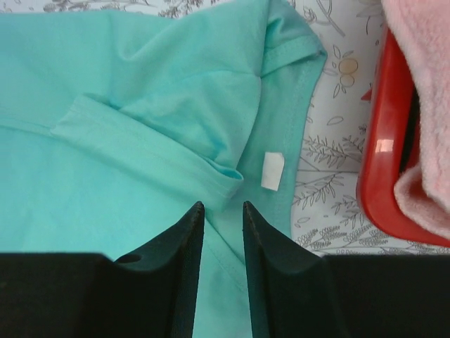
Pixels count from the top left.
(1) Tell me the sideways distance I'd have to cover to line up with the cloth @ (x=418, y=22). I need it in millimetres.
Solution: right 78 mm
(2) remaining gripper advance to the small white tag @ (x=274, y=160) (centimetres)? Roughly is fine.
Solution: 6 cm
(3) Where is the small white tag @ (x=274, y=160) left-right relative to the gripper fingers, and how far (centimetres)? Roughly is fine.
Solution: right 4 cm
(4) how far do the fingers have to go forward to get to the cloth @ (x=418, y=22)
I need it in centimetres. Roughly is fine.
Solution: 3 cm
